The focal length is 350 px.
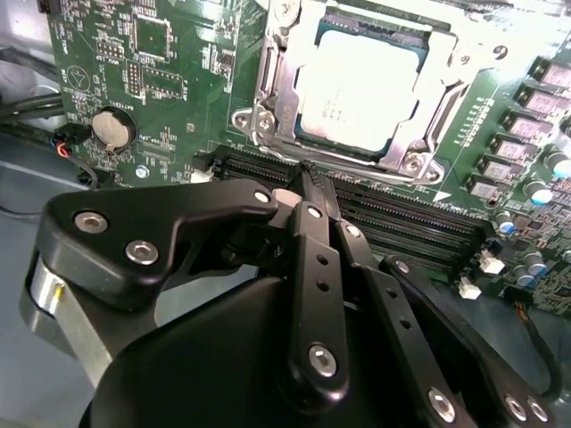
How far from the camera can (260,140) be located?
170 millimetres

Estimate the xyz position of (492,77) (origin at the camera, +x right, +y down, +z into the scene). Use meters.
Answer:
(0.082, -0.053, 0.139)

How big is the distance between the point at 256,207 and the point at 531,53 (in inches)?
4.72

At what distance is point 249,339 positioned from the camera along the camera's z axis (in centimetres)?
7.0

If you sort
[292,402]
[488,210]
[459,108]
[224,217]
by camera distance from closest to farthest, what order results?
[292,402]
[224,217]
[459,108]
[488,210]

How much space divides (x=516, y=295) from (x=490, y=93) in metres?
0.120

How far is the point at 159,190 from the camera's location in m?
0.092

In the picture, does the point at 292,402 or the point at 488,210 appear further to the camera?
the point at 488,210

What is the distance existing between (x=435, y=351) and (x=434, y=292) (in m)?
0.021

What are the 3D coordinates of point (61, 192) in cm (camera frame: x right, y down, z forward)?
(-12.9, -1.1, 20.2)

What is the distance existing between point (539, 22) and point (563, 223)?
9.6cm

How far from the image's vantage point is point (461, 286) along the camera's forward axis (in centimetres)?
18.4

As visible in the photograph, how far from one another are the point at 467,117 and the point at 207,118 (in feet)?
0.391

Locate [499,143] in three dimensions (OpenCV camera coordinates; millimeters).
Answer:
(91, -29, 148)

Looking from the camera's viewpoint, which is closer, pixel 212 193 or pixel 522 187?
pixel 212 193

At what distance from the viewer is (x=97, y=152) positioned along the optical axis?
201 millimetres

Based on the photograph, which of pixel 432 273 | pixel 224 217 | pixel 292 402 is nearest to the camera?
pixel 292 402

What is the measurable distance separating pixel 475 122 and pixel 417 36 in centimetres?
4.6

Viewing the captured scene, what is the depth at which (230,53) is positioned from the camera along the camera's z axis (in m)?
0.154

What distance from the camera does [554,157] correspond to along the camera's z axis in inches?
5.85

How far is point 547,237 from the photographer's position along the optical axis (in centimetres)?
17.5

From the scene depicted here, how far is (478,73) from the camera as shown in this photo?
0.139 meters

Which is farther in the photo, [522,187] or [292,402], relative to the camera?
[522,187]
